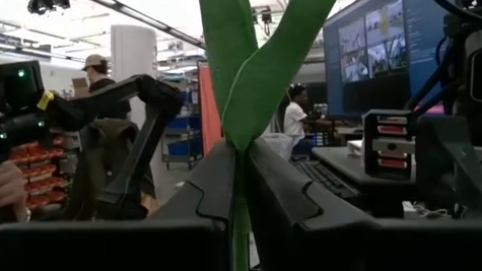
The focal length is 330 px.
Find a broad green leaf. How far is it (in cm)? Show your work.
Location: (226, 16)
Opposite edges: (201, 13), (249, 3)
Size in the image = √((249 − 201)² + (13 − 3)²) = 49 px
Real size ≈ 1.7 cm
Distance from the camera = focal length × real size / size in the image = 330 × 1.7 / 49 = 11.4 cm
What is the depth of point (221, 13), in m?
0.114
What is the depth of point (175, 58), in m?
4.608
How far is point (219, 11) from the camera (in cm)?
11.4
